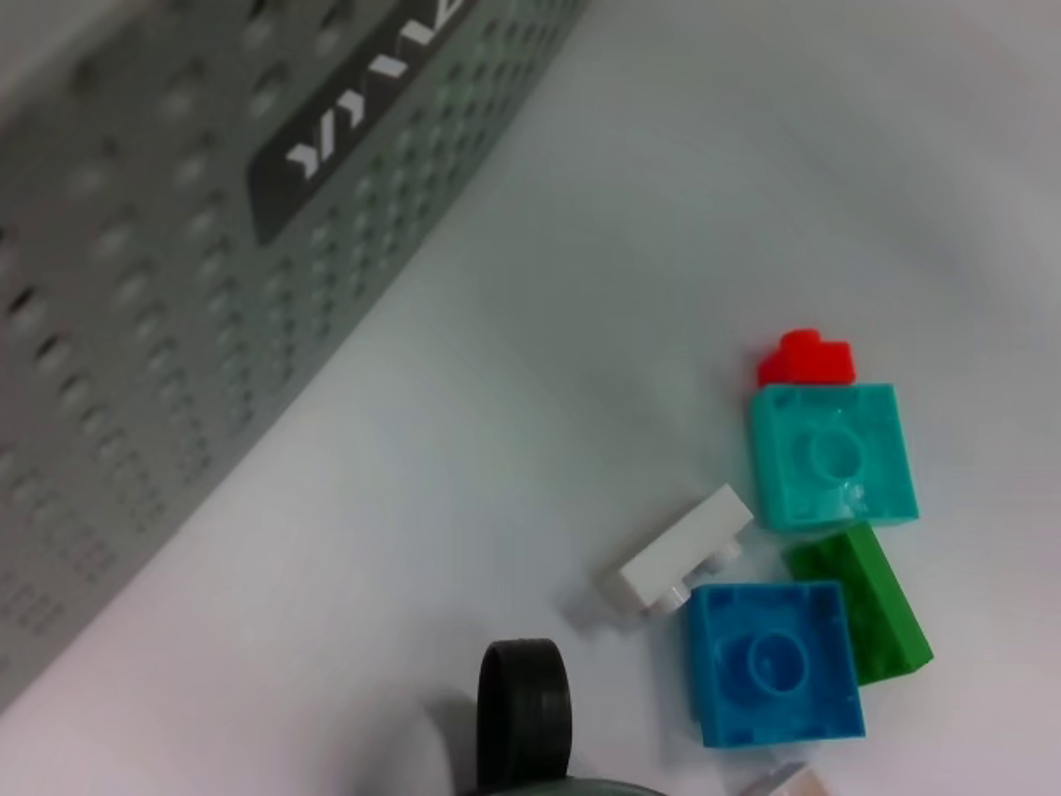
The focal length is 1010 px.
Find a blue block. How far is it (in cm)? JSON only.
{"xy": [775, 662], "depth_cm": 20.9}
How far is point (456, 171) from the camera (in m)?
0.196
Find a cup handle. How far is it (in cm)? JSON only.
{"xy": [528, 715], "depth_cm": 16.1}
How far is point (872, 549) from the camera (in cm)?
21.5
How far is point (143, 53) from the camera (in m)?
0.074
